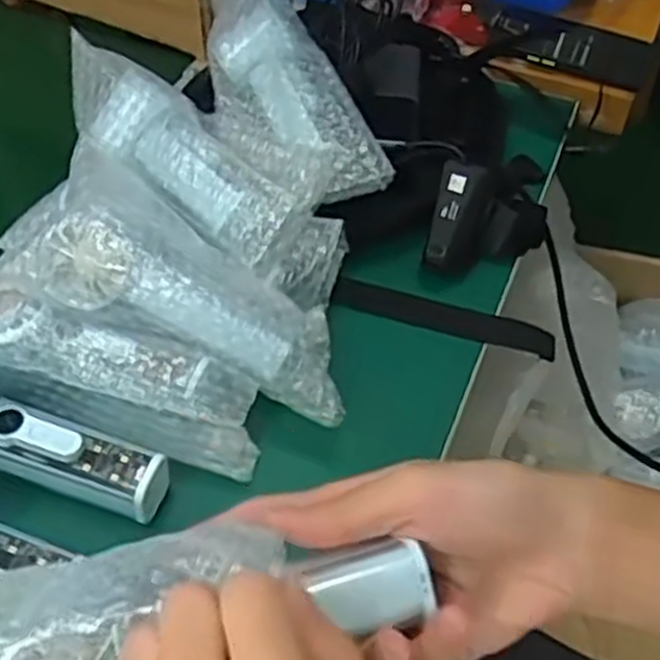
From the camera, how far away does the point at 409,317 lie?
0.550m

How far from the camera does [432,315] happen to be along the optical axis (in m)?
0.549

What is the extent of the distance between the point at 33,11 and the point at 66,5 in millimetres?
43

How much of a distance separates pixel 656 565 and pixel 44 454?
12.02 inches

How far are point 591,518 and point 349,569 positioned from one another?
0.100 meters

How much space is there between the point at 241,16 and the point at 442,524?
41.2cm

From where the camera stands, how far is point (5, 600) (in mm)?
280

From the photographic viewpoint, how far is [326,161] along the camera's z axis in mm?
525

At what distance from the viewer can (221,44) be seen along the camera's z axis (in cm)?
58.0

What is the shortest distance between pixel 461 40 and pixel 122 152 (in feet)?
1.148

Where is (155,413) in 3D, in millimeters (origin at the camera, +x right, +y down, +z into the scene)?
(-95, 44, 458)

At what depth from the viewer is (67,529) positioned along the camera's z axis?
1.525 feet

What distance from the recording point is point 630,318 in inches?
38.95

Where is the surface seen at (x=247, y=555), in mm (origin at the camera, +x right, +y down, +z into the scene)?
(-27, 75, 287)

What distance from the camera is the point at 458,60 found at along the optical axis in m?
0.676

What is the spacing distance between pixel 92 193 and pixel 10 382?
115mm

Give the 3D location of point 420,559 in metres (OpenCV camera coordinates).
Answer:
(0.034, 0.083, 0.305)

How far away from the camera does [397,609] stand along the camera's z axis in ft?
0.982
